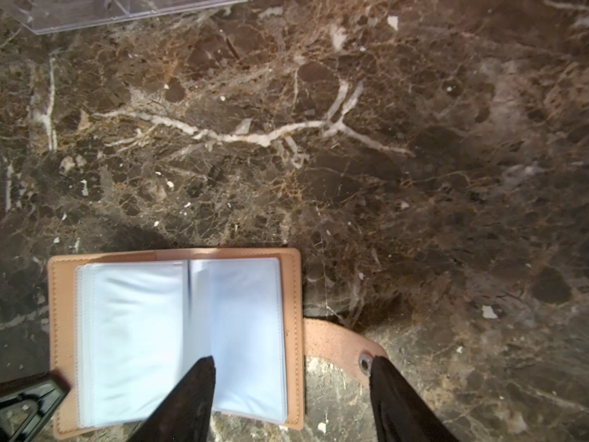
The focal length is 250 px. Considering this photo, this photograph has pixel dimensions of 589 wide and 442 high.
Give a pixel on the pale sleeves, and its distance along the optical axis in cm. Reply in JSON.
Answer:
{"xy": [131, 325], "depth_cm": 15.0}

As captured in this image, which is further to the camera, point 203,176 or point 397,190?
point 203,176

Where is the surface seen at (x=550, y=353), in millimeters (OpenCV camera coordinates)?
(129, 63, 125)

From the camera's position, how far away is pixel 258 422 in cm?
16.0

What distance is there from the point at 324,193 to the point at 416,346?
0.097 metres

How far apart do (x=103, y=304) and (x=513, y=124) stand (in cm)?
24.8

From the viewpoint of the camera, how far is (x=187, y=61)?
0.174 m

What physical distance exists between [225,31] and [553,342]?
0.827 feet

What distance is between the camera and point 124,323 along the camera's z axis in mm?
149

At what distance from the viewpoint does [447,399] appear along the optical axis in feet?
0.444

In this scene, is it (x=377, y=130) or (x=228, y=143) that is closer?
(x=377, y=130)

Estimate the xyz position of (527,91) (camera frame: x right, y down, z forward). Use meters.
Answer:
(0.117, -0.061, 0.129)

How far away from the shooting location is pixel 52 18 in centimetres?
20.0

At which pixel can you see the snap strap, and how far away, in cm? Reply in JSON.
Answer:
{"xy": [338, 345], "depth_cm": 14.5}

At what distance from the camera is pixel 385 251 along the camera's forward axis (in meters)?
0.144

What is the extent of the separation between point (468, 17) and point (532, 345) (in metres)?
0.163

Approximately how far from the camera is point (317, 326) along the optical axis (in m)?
0.149

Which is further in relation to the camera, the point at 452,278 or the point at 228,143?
the point at 228,143

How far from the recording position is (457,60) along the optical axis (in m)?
0.137
